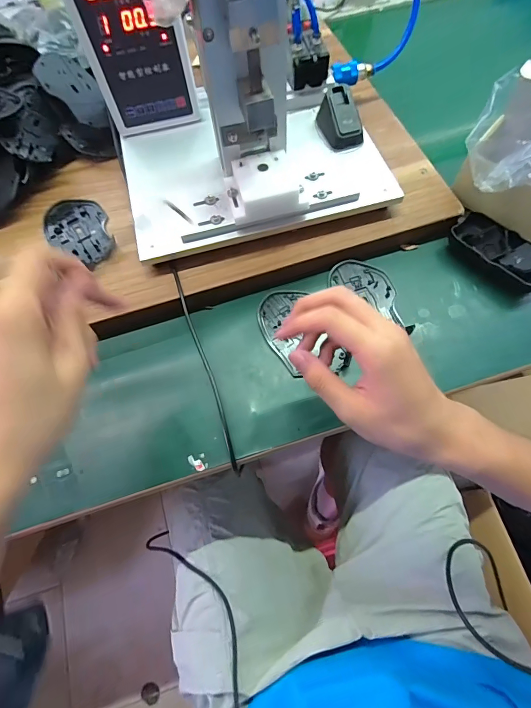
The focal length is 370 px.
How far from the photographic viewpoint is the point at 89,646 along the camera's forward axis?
895 millimetres

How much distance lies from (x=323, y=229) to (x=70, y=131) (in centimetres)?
35.9

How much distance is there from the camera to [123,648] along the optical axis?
0.906 m

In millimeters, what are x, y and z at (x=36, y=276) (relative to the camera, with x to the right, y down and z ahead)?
(-134, -46, 215)

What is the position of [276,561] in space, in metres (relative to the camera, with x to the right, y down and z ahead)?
(0.013, 0.265, 0.467)

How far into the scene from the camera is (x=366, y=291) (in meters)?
0.419

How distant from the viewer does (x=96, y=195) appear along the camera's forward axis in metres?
0.471

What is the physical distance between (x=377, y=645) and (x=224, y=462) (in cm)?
26.6

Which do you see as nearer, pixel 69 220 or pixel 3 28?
pixel 69 220

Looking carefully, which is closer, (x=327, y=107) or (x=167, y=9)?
(x=167, y=9)

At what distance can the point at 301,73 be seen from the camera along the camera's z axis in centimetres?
44.9

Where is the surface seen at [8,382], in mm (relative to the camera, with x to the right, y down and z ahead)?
(-141, 16, 201)

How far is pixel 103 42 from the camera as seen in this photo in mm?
387

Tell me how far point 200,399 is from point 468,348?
293mm

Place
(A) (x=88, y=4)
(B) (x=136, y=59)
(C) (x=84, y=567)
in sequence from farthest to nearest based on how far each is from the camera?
1. (C) (x=84, y=567)
2. (B) (x=136, y=59)
3. (A) (x=88, y=4)

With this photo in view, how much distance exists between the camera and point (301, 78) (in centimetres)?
45.4

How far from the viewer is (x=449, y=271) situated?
0.433 metres

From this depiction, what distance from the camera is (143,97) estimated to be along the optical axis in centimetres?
44.2

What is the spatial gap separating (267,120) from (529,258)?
12.43 inches

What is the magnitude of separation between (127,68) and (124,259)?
211mm

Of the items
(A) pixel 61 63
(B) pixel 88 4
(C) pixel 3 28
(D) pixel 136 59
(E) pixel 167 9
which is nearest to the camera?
(E) pixel 167 9

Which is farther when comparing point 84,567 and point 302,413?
point 84,567

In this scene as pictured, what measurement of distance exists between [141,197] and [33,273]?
25.5cm
